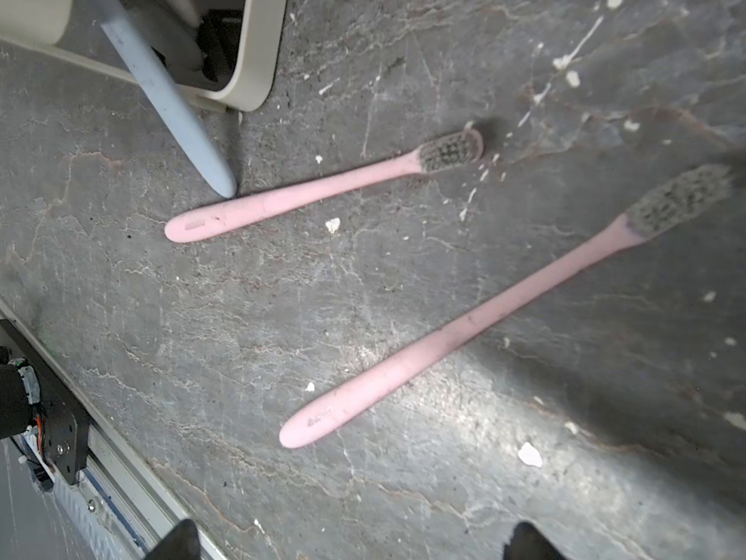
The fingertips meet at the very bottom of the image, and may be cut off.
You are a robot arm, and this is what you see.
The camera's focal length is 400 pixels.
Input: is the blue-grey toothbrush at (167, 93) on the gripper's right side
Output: no
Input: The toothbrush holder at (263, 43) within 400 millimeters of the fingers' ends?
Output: yes
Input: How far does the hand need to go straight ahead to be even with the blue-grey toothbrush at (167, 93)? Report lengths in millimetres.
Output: 124
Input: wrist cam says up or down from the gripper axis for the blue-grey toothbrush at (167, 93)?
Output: up
